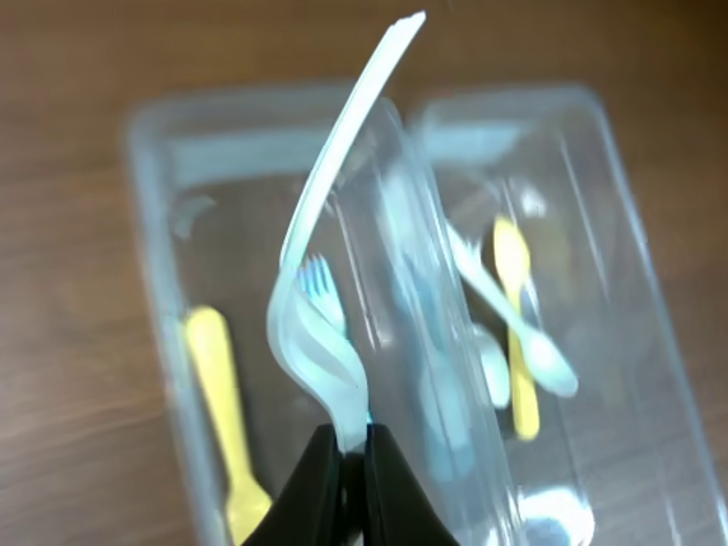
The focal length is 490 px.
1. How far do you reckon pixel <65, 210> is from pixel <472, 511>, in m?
0.322 m.
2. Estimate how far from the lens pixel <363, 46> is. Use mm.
371 mm.
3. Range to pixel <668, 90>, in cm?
46.8 cm.
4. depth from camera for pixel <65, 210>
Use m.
0.287 m.
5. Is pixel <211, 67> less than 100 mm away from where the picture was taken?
Nope.
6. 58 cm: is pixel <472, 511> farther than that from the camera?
Nope.
